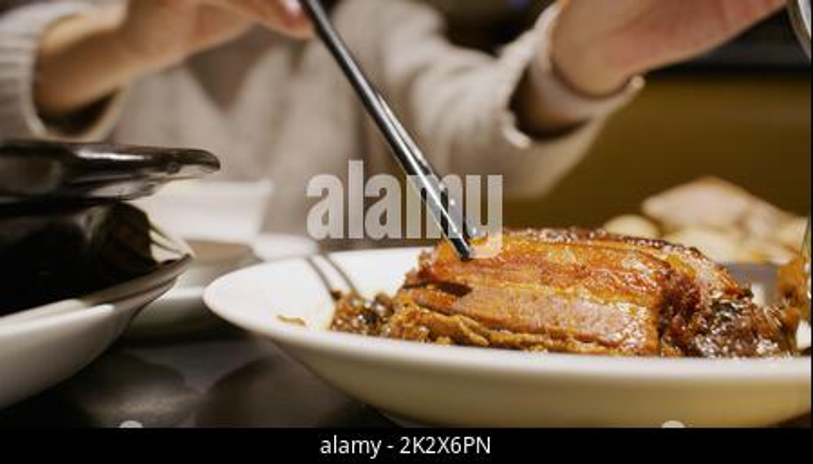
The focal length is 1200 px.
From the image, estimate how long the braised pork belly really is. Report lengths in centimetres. 15.8cm
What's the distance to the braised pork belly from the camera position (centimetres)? 40.4cm
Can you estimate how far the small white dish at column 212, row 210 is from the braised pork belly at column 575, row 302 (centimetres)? 36.4cm
